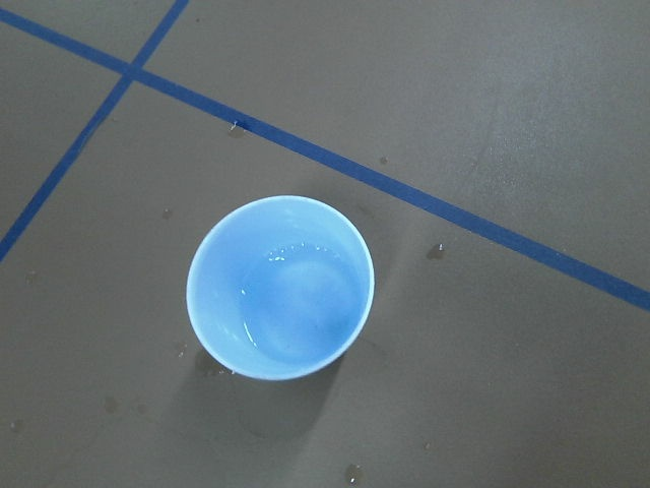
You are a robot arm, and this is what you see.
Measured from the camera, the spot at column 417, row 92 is 11.8 in away.
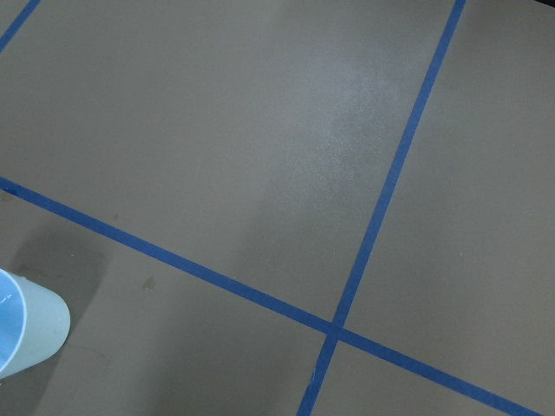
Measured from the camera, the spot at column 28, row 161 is 14.0 in away.
